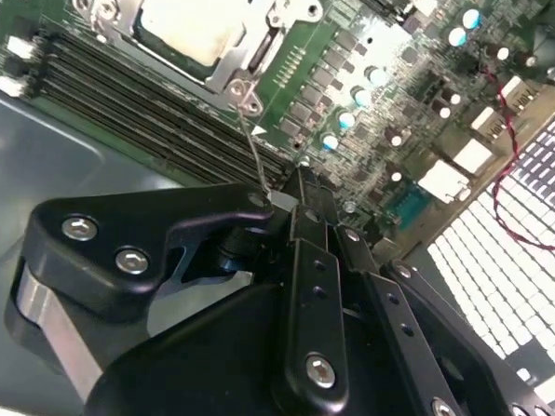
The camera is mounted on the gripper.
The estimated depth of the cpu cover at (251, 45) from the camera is 181 millimeters.
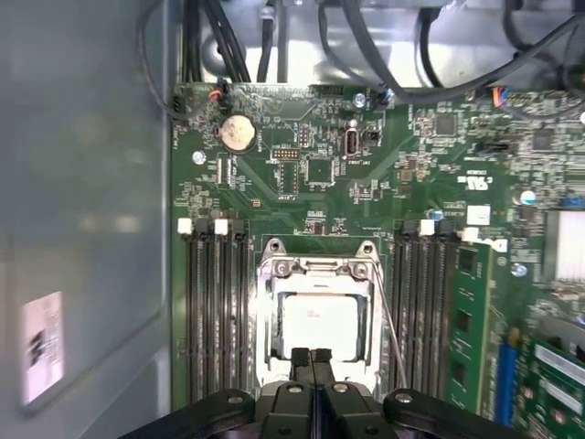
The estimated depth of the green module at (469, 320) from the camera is 198 millimeters.
